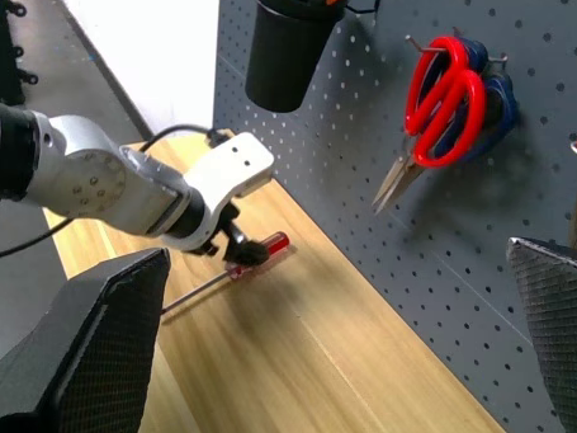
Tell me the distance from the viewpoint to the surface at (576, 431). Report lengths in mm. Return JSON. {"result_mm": 80}
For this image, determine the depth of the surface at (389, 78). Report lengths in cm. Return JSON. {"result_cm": 46.4}
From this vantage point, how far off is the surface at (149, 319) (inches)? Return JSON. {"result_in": 3.5}
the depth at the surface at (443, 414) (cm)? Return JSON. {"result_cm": 44.9}
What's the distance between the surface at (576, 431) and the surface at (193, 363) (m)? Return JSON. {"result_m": 0.415}
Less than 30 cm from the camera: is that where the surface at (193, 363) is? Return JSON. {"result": false}
